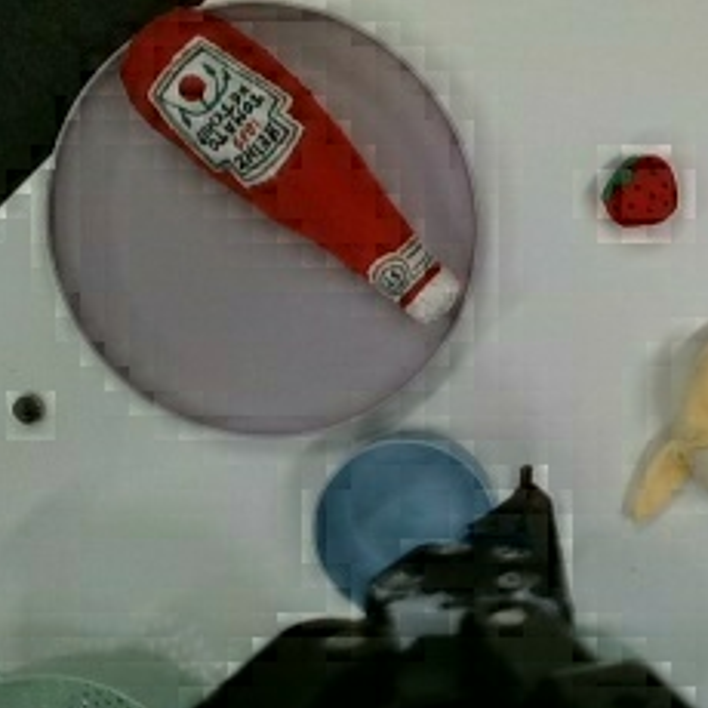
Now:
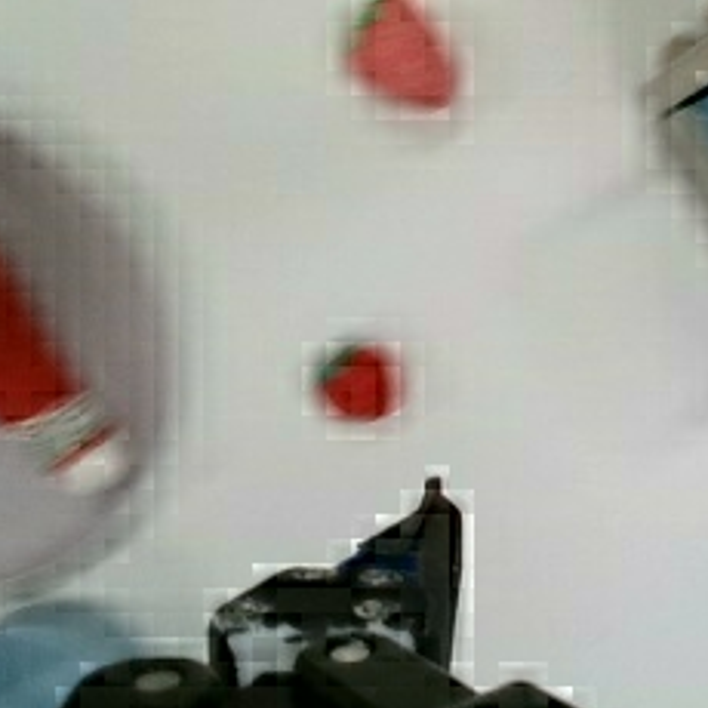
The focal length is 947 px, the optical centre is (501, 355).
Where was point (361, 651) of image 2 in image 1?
on the gripper
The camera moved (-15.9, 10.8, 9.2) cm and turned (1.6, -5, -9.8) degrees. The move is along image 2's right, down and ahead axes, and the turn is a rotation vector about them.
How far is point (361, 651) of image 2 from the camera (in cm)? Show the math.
Match in image 1: it moves with the camera, so can't triangulate
Estimated depth ~ 10.2 cm
